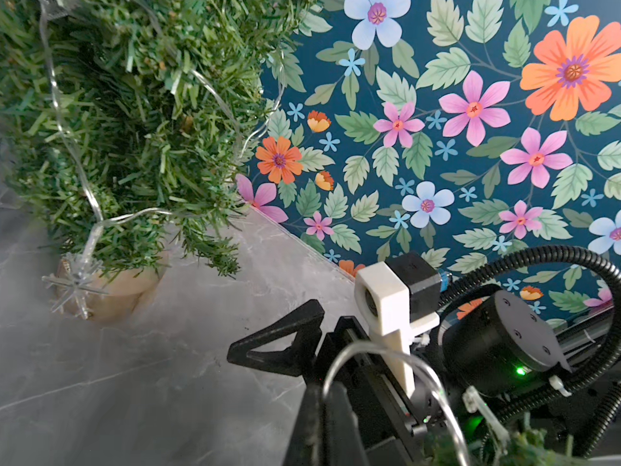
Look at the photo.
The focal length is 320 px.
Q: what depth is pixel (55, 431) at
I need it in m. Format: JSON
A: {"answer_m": 0.287}
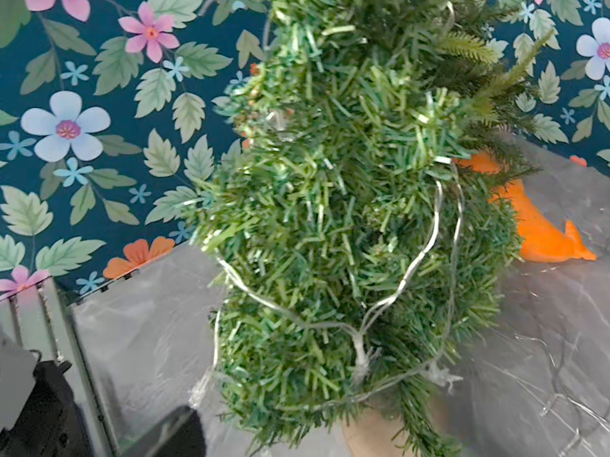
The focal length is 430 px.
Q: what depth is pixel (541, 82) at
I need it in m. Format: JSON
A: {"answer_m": 0.665}
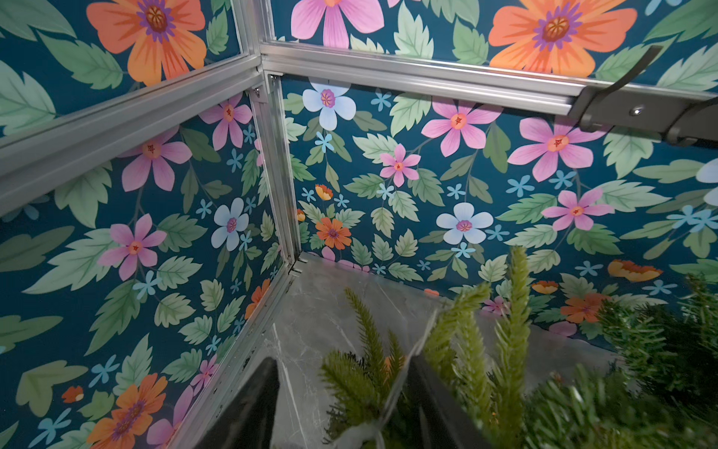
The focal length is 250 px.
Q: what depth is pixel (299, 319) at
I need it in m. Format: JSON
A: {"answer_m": 0.501}
